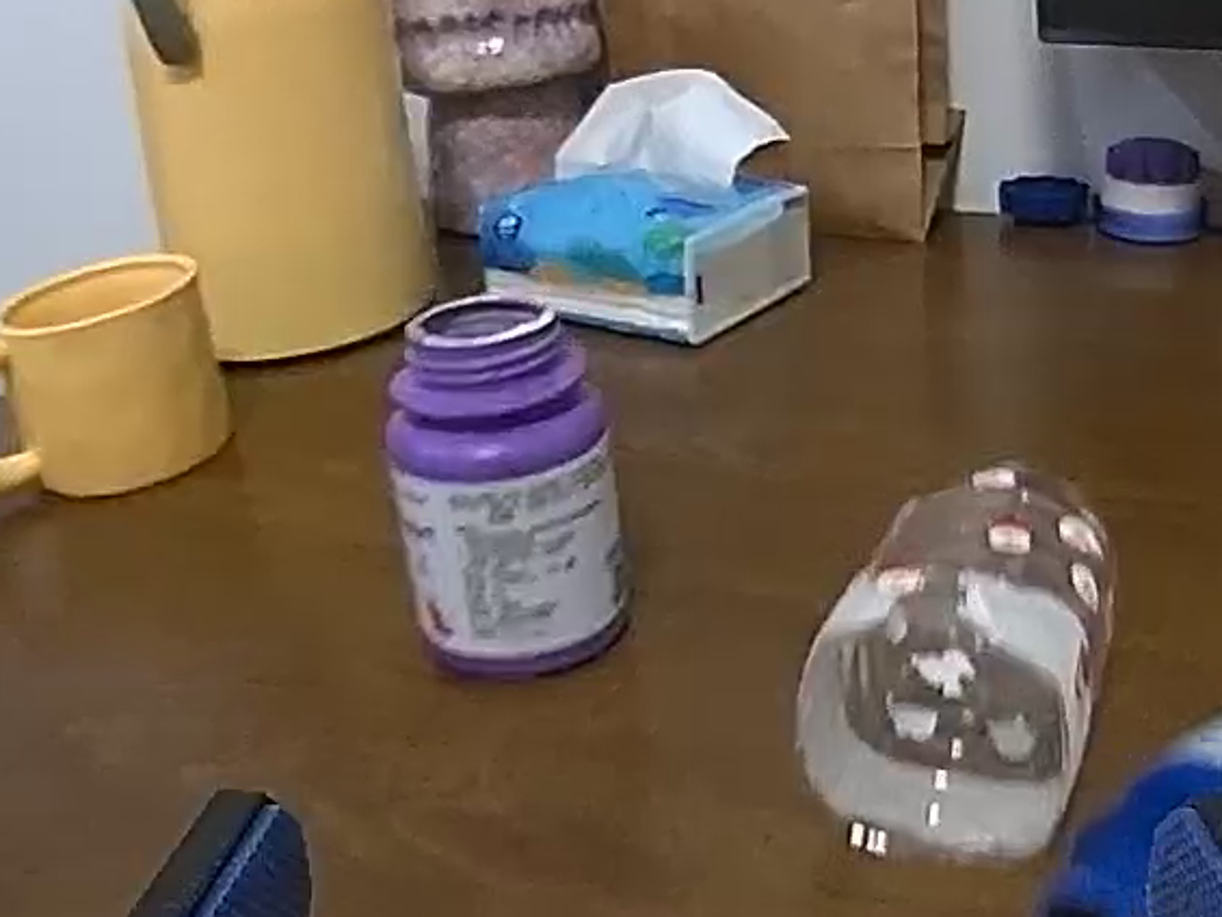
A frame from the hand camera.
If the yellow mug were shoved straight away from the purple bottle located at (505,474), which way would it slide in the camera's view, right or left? Left
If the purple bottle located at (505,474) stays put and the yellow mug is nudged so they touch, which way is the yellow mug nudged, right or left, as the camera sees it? Right
